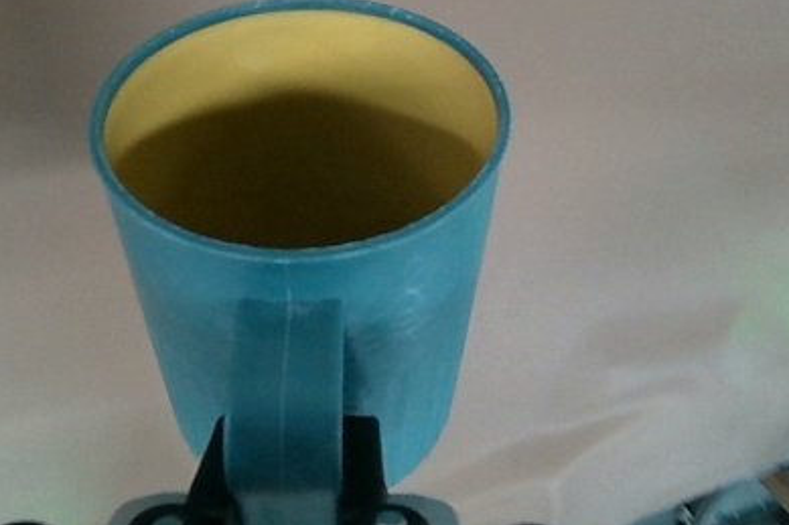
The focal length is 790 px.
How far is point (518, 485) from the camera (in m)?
0.84
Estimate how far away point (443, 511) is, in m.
0.13
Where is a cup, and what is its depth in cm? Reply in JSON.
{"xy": [295, 153], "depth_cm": 20.3}
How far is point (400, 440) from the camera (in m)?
0.17
